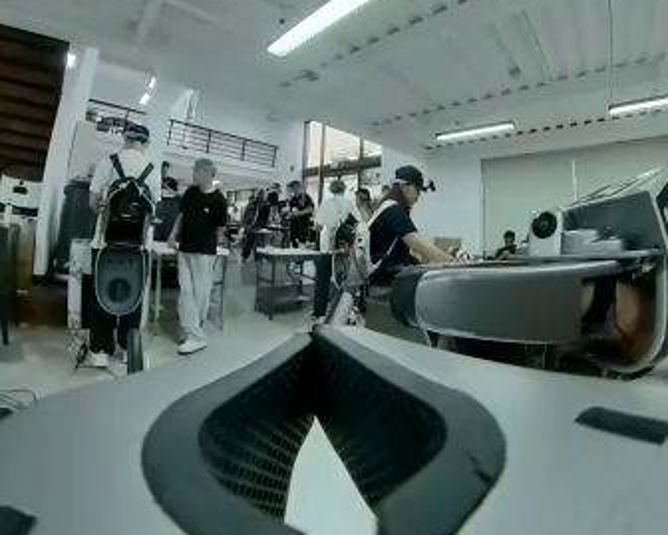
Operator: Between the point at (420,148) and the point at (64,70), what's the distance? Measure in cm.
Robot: 567.3
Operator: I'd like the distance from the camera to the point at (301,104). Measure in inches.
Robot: 141.1
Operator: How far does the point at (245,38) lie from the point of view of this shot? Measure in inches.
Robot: 89.4
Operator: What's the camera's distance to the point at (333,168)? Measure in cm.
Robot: 511.9
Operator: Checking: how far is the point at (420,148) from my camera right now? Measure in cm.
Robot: 526.5
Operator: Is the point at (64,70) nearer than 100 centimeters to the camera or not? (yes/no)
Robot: no
